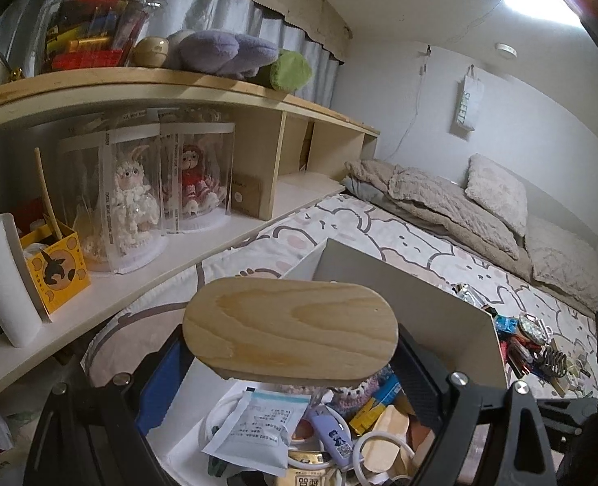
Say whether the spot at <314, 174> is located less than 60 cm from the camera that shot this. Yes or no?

No

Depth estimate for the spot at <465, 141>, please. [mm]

1061 mm

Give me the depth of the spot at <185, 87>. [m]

0.24 m

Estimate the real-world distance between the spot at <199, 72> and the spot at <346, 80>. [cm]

131 cm

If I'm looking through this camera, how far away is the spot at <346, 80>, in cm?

125 cm

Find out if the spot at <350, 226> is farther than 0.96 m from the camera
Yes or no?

No

